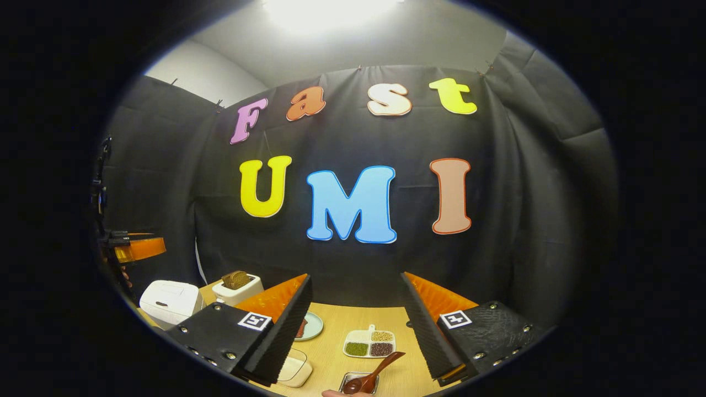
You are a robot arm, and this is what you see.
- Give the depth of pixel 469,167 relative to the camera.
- approx. 0.537 meters
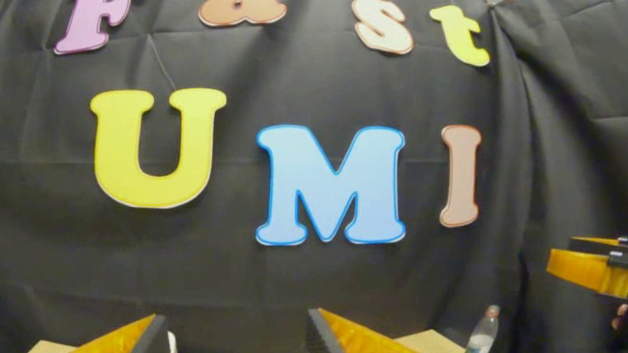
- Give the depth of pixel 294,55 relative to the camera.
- approx. 0.736 meters
